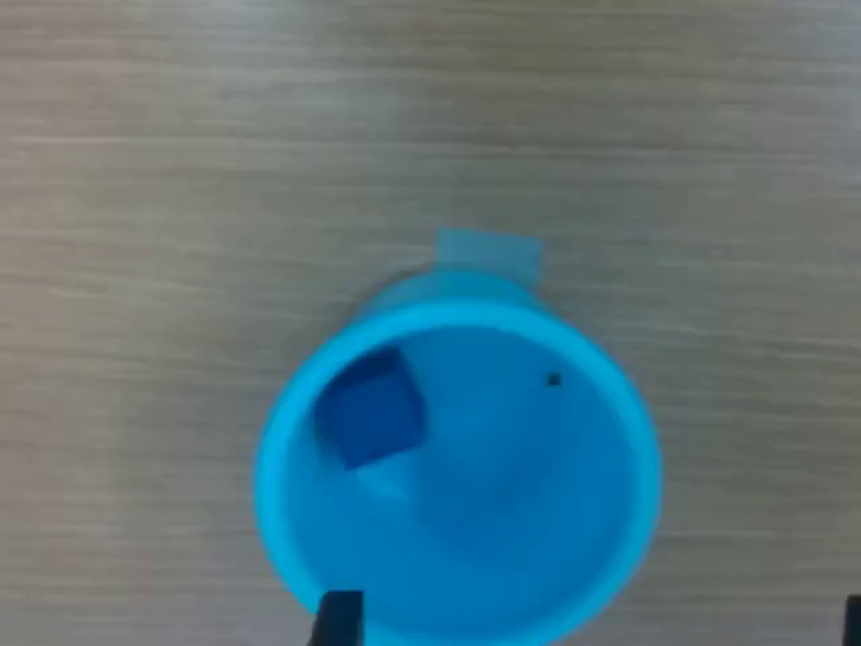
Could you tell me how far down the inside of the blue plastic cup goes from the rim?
~6.7 centimetres
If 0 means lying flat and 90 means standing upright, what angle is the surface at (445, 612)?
~89 degrees
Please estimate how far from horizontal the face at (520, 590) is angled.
~89 degrees
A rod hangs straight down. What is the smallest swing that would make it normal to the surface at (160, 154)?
~0 degrees
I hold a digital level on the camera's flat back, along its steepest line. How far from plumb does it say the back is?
~73 degrees
